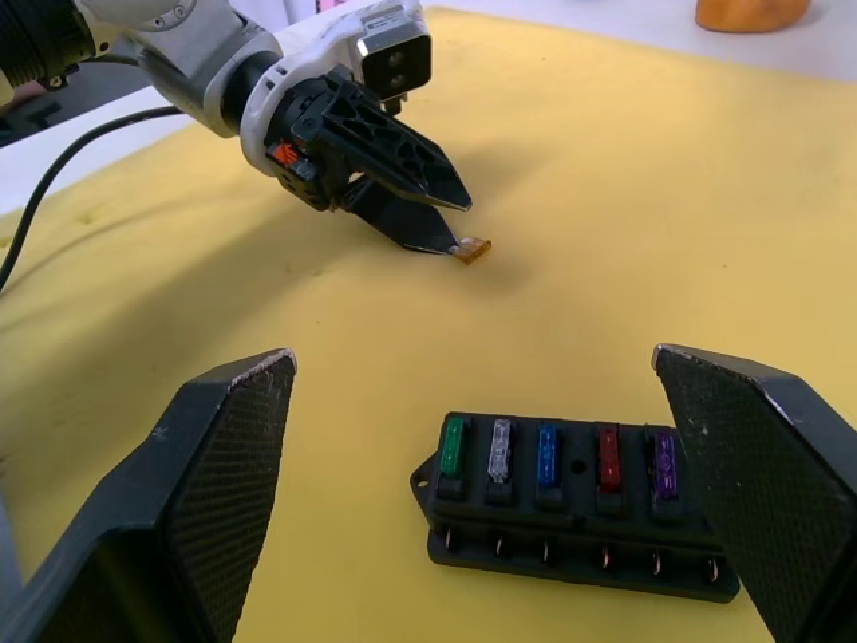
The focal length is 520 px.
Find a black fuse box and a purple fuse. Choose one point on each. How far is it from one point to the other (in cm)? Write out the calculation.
Black fuse box: pixel (587, 503), depth ≈ 14.8 cm
Purple fuse: pixel (664, 445), depth ≈ 15.2 cm
Difference across the image ≈ 2.9 cm
Depth difference = 15.2 - 14.8 = 0.4 cm
Distance = √(difference across the image² + depth difference²) = √(2.9² + 0.4²) = 2.9 cm
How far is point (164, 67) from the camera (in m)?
0.26
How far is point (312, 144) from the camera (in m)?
0.23
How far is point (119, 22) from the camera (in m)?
0.23
